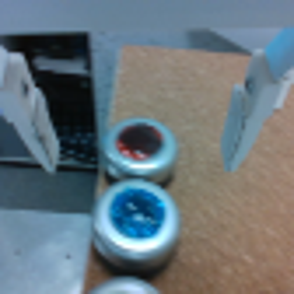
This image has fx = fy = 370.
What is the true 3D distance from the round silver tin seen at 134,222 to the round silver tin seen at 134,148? about 7.5 cm
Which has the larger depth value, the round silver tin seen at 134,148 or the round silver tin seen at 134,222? the round silver tin seen at 134,148
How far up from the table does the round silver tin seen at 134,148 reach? about 4.0 cm
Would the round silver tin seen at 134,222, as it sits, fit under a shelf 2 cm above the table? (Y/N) N
